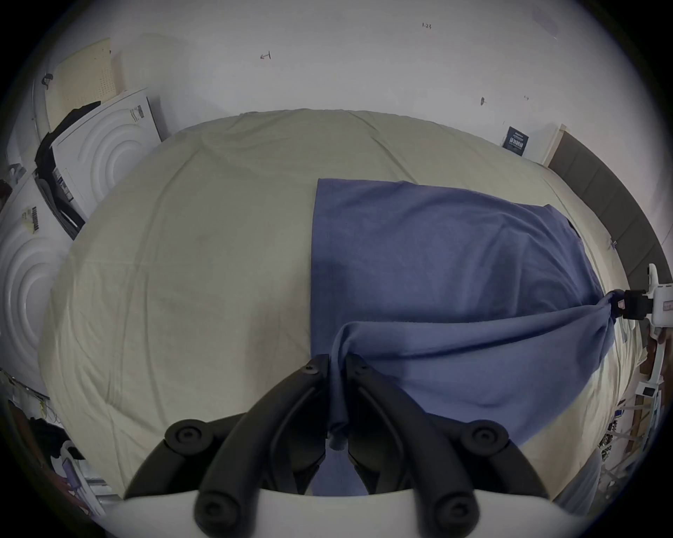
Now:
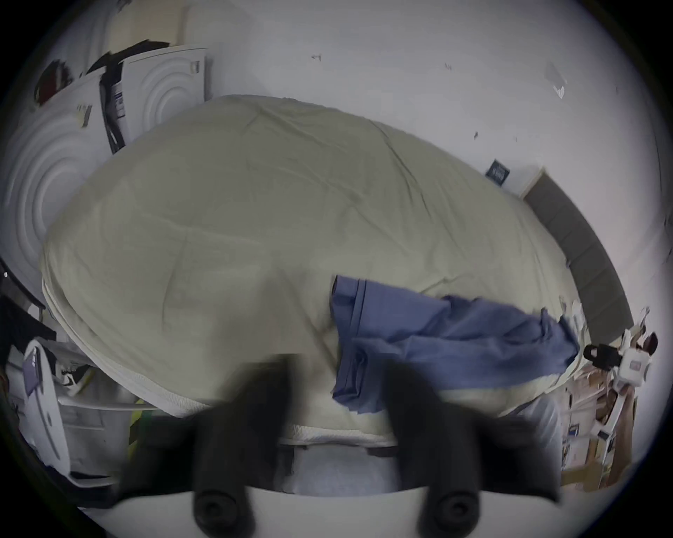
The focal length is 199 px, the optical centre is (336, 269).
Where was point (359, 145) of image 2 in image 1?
[332, 150]
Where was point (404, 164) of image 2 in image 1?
[407, 161]
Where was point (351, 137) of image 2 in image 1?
[321, 140]
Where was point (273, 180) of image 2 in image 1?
[173, 287]
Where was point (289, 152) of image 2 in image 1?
[210, 205]
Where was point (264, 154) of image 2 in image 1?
[174, 225]
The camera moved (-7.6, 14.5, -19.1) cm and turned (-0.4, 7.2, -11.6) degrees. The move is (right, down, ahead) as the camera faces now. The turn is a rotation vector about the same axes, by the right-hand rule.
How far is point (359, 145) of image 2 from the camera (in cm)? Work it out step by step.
Same point in image 1: (332, 150)
Lens distortion: too large to triangulate
Estimated depth: about 55.0 cm
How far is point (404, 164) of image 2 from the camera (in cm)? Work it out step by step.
Same point in image 1: (407, 161)
Lens distortion: too large to triangulate
Estimated depth: about 57.0 cm
